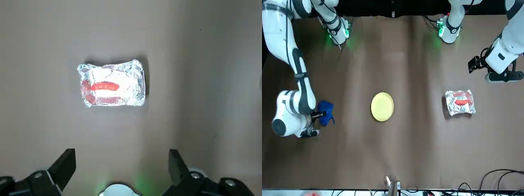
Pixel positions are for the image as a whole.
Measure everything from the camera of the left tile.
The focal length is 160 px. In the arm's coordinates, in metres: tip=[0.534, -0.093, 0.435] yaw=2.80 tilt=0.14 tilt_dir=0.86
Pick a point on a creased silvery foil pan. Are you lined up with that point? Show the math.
Creased silvery foil pan: pixel (128, 85)
Where the gripper would land: (137, 84)
Offset right in the picture ≈ -0.032 m
Offset up in the picture ≈ -0.005 m
Picture right, in the arm's axes = (cos(yaw), sin(yaw)) = (cos(2.80), sin(2.80)) = (-0.942, 0.335)
Picture up, in the arm's axes = (-sin(yaw), cos(yaw)) = (-0.335, -0.942)
Move = offset right × picture right + offset up × picture up = -0.032 × (-0.942, 0.335) + (-0.005) × (-0.335, -0.942) = (0.032, -0.006) m
Goal = tip + move = (0.534, -0.093) + (0.032, -0.006) = (0.566, -0.099) m
Distance to move = √(0.032² + (-0.006)²) = 0.033 m
Lined up (within 0.02 m)? 0.033 ≥ 0.02, so no
